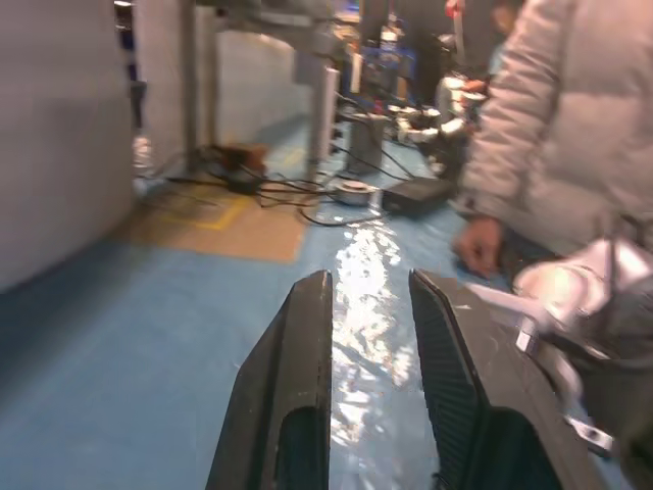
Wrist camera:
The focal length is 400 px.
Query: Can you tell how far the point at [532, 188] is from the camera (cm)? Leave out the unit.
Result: 67.5
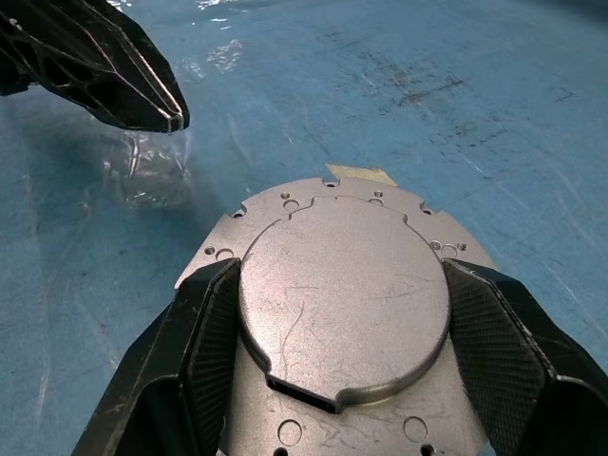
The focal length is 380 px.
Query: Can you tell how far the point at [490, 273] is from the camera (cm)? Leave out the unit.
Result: 8.7
